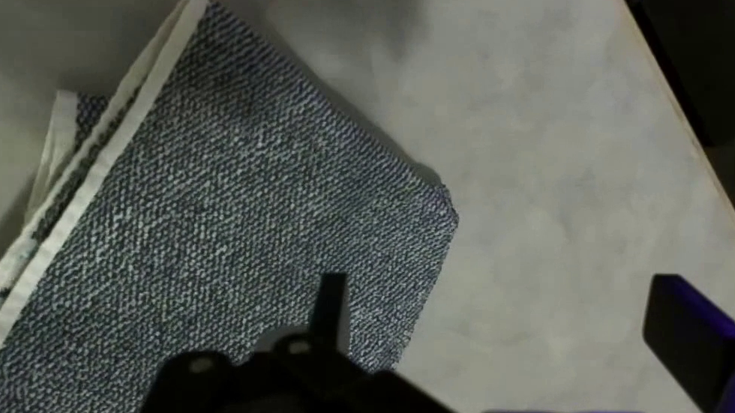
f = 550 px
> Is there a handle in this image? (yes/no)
no
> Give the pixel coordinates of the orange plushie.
not in frame
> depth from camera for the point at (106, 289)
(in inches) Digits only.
11
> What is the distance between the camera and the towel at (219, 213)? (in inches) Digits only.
12
